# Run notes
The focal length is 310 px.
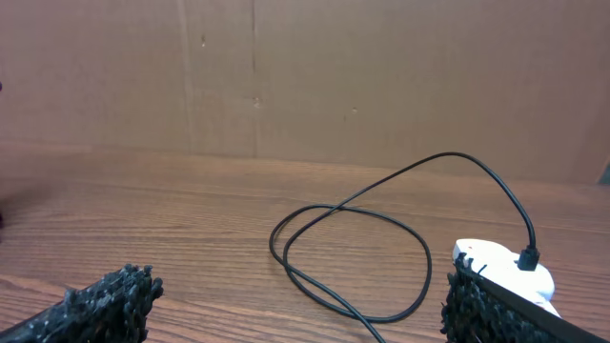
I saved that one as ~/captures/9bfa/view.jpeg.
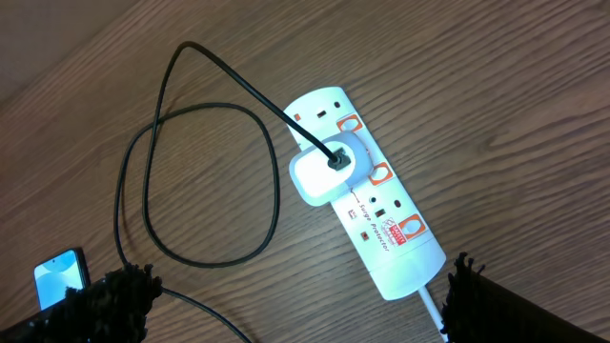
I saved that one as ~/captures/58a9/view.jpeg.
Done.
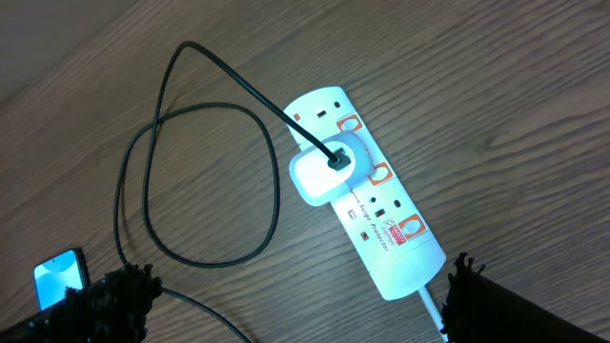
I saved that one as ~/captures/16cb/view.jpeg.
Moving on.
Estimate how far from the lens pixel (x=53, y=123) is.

16.9 inches

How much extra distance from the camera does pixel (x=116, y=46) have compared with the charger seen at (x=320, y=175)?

6.1 inches

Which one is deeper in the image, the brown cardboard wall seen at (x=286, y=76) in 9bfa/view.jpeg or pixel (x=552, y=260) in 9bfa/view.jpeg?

The brown cardboard wall seen at (x=286, y=76) in 9bfa/view.jpeg

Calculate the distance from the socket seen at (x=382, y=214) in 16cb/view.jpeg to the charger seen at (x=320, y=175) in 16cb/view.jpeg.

2.7 inches

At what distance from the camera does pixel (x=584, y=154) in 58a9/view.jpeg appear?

10.4 inches

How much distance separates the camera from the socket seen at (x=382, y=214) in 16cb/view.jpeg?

10.8 inches

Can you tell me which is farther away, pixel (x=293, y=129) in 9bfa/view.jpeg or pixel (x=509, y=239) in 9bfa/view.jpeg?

Pixel (x=293, y=129) in 9bfa/view.jpeg

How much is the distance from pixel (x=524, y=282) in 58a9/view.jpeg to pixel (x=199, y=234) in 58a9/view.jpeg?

12.6 inches

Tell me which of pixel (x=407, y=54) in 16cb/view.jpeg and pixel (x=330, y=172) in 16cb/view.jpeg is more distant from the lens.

Pixel (x=407, y=54) in 16cb/view.jpeg

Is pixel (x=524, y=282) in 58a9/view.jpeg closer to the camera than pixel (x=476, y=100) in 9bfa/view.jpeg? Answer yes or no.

Yes

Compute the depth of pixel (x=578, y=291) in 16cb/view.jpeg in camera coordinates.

10.0 inches

